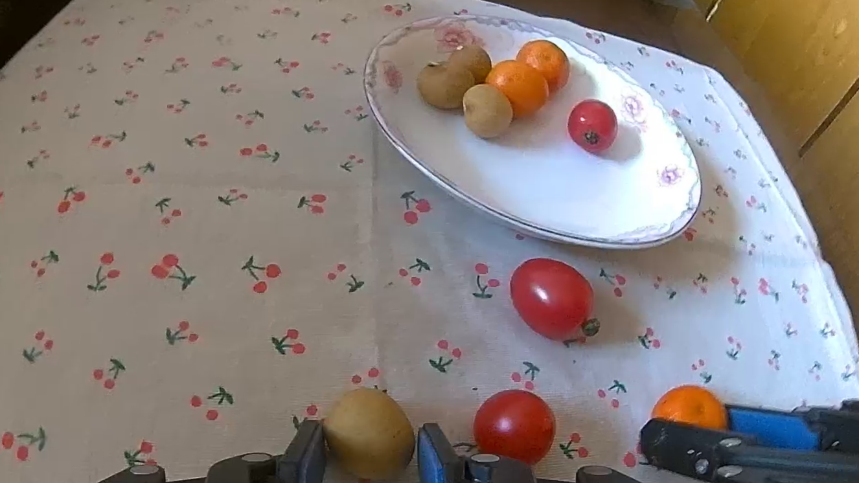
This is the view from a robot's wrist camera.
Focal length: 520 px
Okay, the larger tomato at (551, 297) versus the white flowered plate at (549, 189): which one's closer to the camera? The larger tomato is nearer.
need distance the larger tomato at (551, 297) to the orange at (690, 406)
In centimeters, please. They're about 7.3 centimeters apart.
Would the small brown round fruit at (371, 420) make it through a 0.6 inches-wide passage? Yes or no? no
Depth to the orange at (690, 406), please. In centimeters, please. 17.3 centimeters.
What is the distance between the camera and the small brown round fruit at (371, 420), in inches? About 5.8 inches.
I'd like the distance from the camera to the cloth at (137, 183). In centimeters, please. I'd say 21.6 centimeters.
